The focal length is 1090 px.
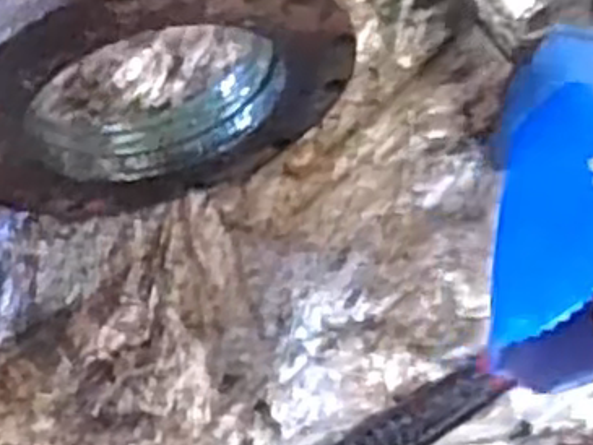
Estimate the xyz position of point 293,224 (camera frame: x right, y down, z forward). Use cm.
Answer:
(-0.1, 0.1, 61.3)

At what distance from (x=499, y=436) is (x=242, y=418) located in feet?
0.489

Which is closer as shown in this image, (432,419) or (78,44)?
(78,44)

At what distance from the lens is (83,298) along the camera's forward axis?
0.605m

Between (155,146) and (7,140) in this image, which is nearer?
(7,140)

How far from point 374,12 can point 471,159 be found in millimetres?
100

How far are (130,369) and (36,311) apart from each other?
0.201 feet

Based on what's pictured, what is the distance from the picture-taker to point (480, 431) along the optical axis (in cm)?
63.6

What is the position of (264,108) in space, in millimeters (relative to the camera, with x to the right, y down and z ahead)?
(-17, -60, 569)

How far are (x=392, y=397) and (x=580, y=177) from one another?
218 mm

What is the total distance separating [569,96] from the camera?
0.488 meters

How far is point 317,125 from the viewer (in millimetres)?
606

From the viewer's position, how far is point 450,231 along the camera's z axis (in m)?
0.614

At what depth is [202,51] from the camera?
2.011ft

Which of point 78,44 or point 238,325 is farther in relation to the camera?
point 238,325

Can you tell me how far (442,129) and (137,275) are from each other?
0.191 m

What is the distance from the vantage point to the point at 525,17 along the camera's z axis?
58.9cm

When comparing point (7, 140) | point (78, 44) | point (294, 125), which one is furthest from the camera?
point (294, 125)

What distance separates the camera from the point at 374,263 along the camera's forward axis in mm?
610

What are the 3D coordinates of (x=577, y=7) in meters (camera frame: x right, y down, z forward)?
(0.166, -0.127, 0.625)

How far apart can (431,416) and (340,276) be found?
0.303 feet

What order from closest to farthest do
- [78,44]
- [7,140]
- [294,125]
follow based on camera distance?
[78,44], [7,140], [294,125]

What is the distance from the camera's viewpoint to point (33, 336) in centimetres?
59.7
